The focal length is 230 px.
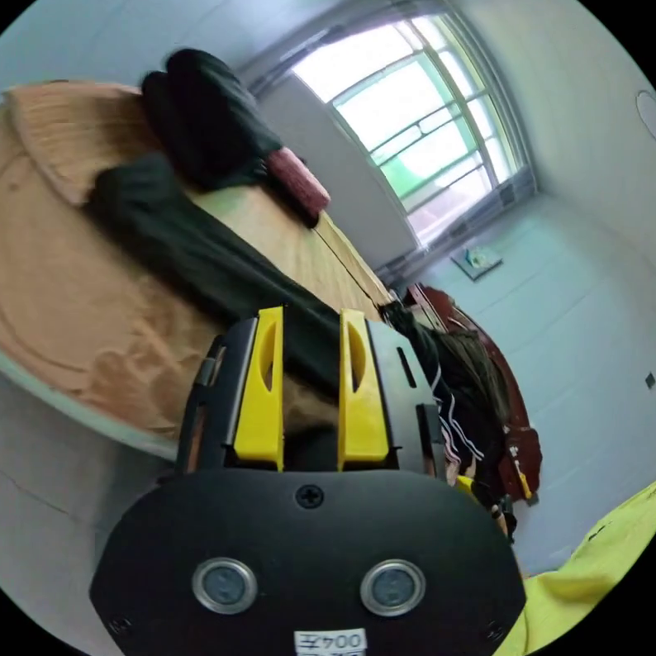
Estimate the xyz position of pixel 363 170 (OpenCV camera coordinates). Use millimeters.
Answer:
(409, -1644, 2112)

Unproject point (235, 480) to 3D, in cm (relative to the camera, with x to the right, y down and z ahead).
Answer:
(-2.2, 3.8, 4.8)

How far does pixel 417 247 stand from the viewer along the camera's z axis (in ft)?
9.327

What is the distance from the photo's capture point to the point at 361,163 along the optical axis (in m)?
2.054

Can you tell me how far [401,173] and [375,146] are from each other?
453mm

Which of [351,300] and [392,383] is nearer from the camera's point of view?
[392,383]

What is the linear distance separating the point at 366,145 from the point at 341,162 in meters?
0.352

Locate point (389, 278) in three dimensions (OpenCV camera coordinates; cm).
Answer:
(80.8, -63.1, 294.8)

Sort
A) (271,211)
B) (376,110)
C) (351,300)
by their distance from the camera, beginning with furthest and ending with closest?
(376,110), (351,300), (271,211)

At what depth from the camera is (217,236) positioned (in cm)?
26.6

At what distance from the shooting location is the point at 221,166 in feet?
0.964

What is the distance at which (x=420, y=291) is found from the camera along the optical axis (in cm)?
259.7

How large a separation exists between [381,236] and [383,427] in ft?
9.504

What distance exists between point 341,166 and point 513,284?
85.88 inches

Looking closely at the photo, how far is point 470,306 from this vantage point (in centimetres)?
226.4

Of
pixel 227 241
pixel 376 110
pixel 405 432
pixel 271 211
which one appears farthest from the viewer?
pixel 376 110

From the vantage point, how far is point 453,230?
103.96 inches

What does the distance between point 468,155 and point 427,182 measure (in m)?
0.708

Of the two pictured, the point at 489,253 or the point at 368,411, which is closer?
the point at 368,411

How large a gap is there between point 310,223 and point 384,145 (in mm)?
2077

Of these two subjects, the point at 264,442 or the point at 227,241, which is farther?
the point at 227,241

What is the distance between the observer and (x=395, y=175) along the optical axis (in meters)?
2.267

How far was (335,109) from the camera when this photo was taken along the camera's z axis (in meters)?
1.651
